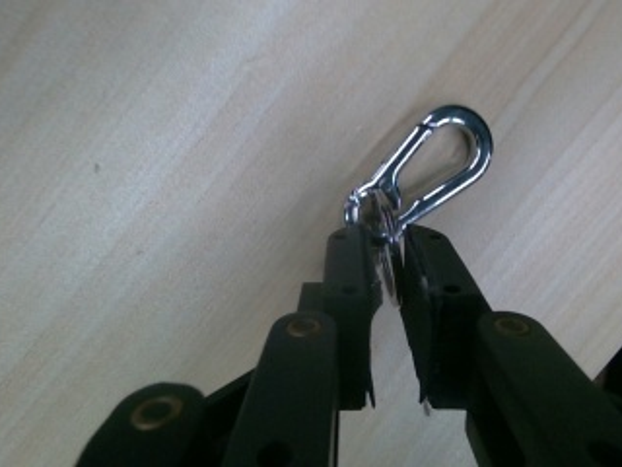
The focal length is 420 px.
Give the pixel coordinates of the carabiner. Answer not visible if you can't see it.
(438, 166)
